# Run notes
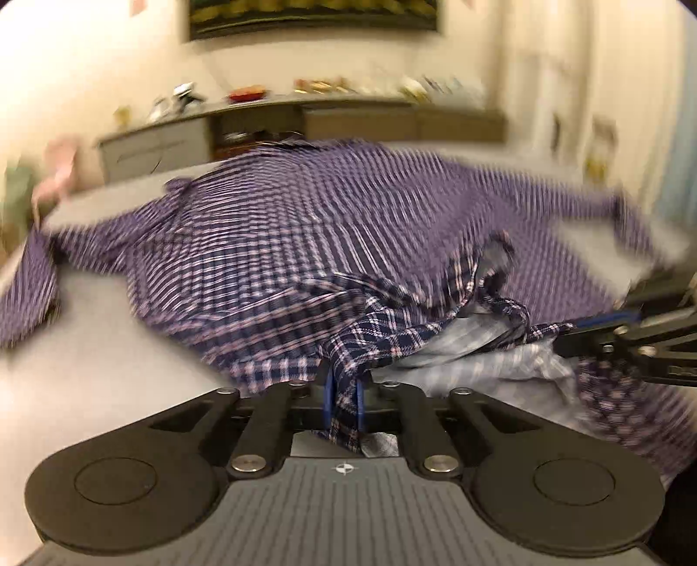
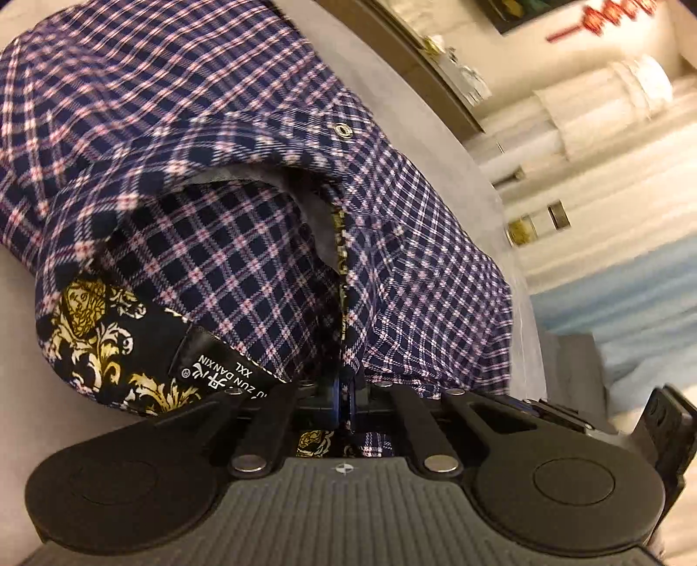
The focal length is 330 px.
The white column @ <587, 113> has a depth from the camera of 1247 millimeters.
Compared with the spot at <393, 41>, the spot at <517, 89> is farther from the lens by 448 millimeters.
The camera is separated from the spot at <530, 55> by 1356 millimeters.
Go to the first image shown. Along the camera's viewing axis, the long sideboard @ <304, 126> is 1515 millimeters out.
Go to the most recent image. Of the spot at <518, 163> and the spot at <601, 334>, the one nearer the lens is the spot at <601, 334>.
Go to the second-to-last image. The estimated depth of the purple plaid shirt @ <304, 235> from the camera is 367 millimeters.
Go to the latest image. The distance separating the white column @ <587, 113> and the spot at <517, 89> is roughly 534 millimeters.
